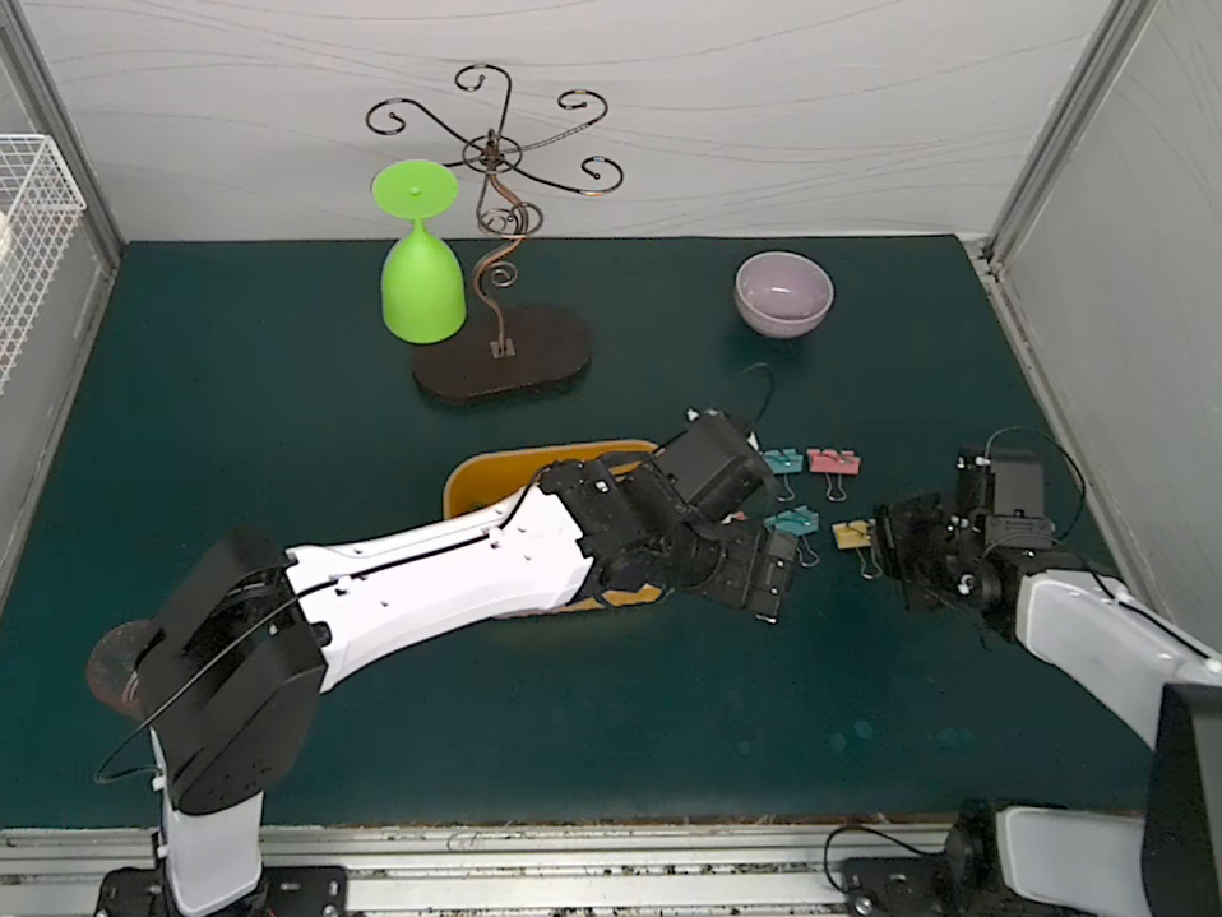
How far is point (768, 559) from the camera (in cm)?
70.9
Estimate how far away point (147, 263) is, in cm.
123.3
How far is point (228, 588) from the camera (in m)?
0.475
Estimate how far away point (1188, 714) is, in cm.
45.3
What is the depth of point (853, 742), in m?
0.847
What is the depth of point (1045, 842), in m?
0.613
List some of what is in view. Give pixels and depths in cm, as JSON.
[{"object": "bronze wire cup stand", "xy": [504, 348], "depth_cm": 110.9}, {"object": "green plastic goblet", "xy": [424, 295], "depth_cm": 88.5}, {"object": "pink binder clip", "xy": [834, 466], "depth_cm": 100.7}, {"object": "lilac small bowl", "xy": [781, 295], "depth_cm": 116.6}]
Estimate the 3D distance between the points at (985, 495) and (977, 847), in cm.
25.4
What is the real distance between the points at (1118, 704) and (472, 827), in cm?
50.7
